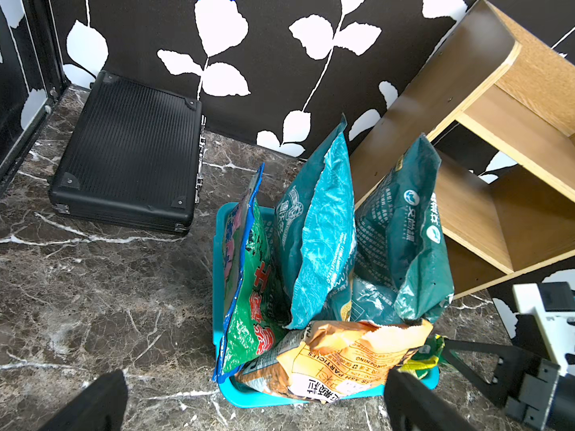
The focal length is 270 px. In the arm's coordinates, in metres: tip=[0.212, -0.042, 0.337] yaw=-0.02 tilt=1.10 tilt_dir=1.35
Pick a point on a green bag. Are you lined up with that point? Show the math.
Green bag: at (403, 280)
Where the gripper would land if it went straight down: (166, 416)
Gap right in the image ≈ 0.178 m
Gap up in the image ≈ 0.097 m
Image right, in the arm's axes = (cos(yaw), sin(yaw)) = (cos(-0.02), sin(-0.02)) = (1.000, -0.020)
Image up, in the arm's axes = (-sin(yaw), cos(yaw)) = (0.020, 1.000)
Move = gap right × image right + gap up × image up = 0.178 × (1.000, -0.020) + 0.097 × (0.020, 1.000) = (0.180, 0.093) m
New position = tip + move = (0.212, -0.042) + (0.180, 0.093) = (0.392, 0.051) m
Distance to move = √(0.180² + 0.093²) = 0.203 m
Lined up (within 0.02 m)? 0.203 ≥ 0.02, so no
